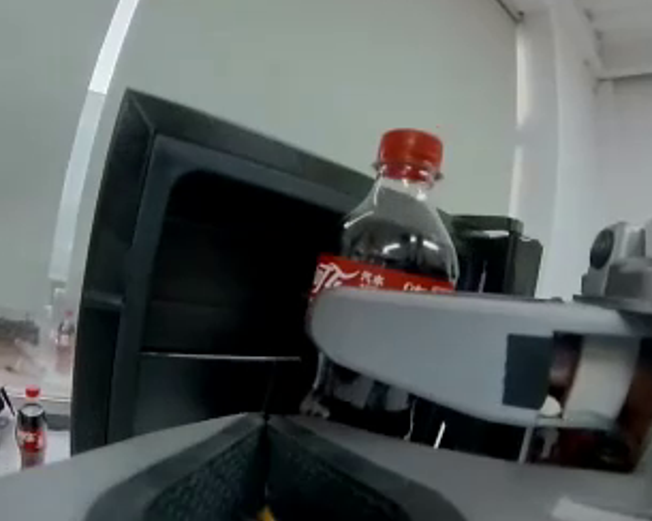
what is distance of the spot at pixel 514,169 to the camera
In this image, the depth of the spot at pixel 514,169 is roughly 62.4in.

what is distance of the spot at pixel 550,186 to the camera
In this image, the depth of the spot at pixel 550,186 is roughly 58.1in.

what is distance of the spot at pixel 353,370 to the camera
In this image, the depth of the spot at pixel 353,370 is roughly 4.1in.

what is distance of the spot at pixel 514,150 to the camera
In this image, the depth of the spot at pixel 514,150 is roughly 62.0in.

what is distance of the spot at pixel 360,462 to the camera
In this image, the depth of the spot at pixel 360,462 is roughly 3.1in.

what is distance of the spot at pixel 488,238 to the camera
In this image, the depth of the spot at pixel 488,238 is roughly 13.7in.

